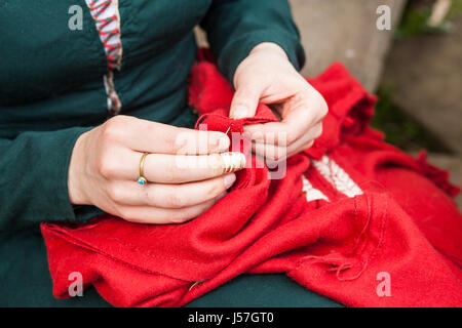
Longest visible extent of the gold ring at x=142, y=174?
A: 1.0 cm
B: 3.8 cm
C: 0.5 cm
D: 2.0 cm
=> D
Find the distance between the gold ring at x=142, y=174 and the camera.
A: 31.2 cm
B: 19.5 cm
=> A
